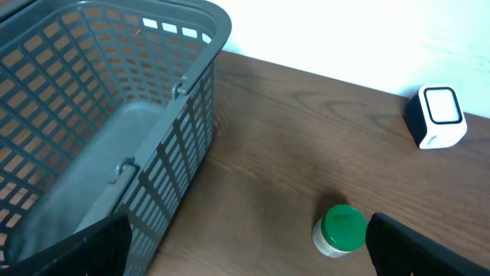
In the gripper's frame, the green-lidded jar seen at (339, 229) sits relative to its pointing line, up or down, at 0.22m down.
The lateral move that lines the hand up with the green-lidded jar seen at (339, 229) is 0.14m right.
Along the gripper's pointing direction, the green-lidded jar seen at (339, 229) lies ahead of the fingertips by 0.20m.
